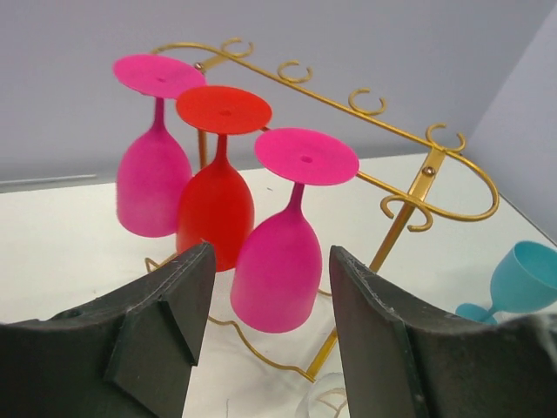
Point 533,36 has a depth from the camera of seventy-nine centimetres.
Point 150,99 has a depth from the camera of sixty-one centimetres.
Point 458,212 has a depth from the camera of seventy-seven centimetres.
